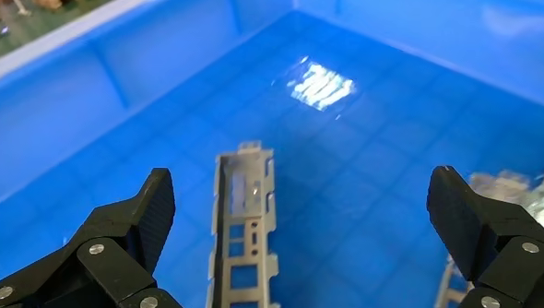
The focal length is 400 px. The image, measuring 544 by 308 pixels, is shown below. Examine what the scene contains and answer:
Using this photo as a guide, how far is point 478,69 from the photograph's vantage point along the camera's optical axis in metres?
0.297

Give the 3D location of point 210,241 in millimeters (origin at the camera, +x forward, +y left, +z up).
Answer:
(234, 36, -51)

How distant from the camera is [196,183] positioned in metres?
0.263

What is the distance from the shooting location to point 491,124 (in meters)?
0.269

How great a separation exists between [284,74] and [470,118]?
14.4 cm

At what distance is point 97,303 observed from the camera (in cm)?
10.4

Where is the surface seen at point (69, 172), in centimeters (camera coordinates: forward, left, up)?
(27.9, 14.1, -1.3)

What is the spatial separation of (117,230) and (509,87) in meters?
0.285

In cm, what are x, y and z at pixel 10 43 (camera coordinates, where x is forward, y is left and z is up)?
(302.3, 196.2, 82.8)

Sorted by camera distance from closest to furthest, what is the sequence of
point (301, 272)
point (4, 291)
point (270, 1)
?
point (4, 291) → point (301, 272) → point (270, 1)

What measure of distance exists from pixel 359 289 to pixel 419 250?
0.132 feet

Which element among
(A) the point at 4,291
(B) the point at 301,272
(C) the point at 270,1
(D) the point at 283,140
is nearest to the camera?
(A) the point at 4,291

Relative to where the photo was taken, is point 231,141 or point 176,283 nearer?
point 176,283

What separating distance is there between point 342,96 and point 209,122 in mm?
102

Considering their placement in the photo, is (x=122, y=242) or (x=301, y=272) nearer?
(x=122, y=242)

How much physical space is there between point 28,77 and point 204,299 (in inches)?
6.79

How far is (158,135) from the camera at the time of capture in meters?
0.297

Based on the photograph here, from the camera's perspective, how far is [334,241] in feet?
0.745

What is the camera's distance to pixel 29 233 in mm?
250

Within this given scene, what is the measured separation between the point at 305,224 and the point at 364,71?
14.7 centimetres

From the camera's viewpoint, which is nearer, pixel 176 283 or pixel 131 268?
pixel 131 268

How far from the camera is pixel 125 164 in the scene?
28.0 cm

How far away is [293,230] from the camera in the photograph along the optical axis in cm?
23.5
